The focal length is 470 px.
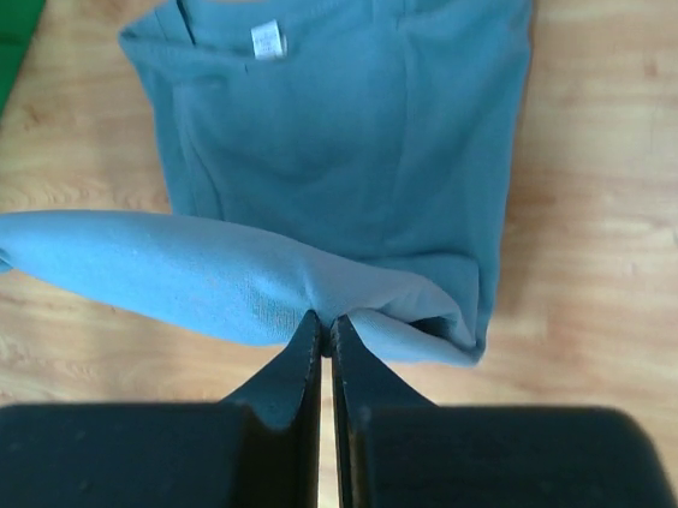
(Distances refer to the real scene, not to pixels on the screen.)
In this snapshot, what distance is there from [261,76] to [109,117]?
168 millimetres

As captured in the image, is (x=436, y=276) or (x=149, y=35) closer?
(x=436, y=276)

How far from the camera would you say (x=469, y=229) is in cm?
28.6

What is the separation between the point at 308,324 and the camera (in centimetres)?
12.7

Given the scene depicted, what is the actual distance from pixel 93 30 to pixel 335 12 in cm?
23.0

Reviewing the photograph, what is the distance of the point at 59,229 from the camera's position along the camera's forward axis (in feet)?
0.756

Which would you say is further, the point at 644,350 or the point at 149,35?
the point at 149,35

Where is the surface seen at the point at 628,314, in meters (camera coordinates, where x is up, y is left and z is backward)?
(-0.035, -0.168, -0.270)

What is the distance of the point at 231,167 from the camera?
35.2 centimetres

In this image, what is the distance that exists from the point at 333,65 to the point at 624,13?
0.160 m

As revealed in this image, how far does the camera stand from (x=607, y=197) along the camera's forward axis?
257mm

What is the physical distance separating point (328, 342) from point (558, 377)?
23.5cm

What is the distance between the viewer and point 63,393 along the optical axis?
593 millimetres

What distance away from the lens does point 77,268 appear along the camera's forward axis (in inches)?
8.93

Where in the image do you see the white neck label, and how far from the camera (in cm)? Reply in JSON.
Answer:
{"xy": [267, 39], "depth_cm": 31.5}

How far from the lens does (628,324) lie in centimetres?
27.2

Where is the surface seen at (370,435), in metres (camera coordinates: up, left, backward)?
(-0.014, -0.003, -0.037)

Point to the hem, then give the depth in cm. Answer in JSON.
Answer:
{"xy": [215, 280], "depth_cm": 18.3}

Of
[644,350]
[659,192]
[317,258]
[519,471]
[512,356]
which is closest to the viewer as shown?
[519,471]
